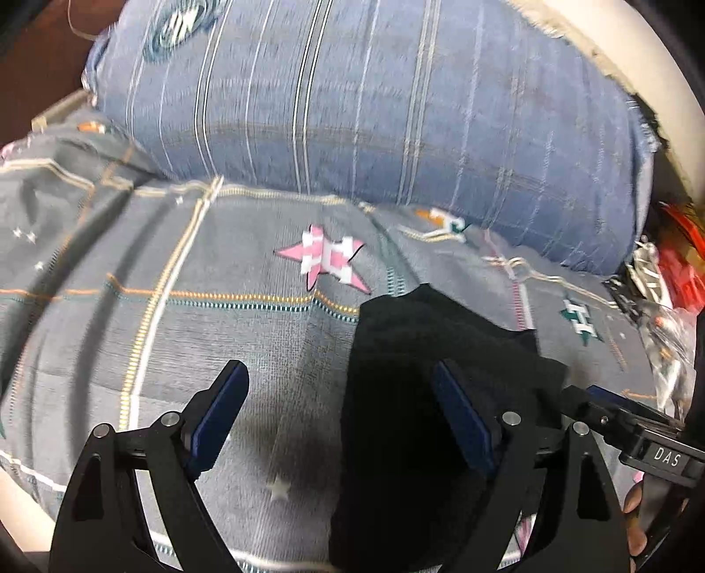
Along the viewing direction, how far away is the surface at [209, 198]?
approximately 12.6 inches

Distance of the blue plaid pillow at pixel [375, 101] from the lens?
approximately 11.7 inches

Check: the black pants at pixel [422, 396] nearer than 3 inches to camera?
no

